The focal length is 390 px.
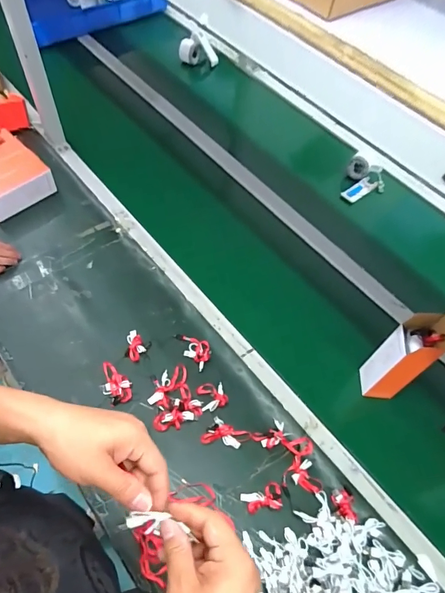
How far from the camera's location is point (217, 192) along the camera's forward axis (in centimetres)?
126.5

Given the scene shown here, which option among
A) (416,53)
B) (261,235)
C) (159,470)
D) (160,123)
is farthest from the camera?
(160,123)

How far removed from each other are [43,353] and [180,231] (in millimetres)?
676

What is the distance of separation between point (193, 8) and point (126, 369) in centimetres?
57.4

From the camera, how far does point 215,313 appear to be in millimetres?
897

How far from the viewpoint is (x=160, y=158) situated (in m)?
1.401

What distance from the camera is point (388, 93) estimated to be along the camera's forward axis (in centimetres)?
39.7

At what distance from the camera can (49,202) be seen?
1088 mm

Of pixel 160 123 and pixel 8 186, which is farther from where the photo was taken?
pixel 160 123

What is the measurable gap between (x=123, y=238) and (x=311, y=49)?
0.675 metres

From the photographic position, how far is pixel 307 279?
110.7 cm

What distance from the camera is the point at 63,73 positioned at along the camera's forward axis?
160.2 cm

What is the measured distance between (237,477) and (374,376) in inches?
12.54

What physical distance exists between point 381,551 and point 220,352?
46.2cm

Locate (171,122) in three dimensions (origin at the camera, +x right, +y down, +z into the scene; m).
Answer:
(-0.172, -0.510, 1.370)

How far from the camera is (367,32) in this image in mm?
451

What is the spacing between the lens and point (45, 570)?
0.910ft

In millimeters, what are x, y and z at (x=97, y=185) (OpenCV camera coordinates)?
(-351, -277, 1135)

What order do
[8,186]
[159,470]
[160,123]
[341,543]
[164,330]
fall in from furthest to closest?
[160,123]
[8,186]
[164,330]
[341,543]
[159,470]

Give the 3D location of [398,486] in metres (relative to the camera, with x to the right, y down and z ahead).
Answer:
(0.383, 0.427, 0.823)

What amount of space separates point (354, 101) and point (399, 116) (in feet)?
0.160

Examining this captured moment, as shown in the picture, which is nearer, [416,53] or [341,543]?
[416,53]
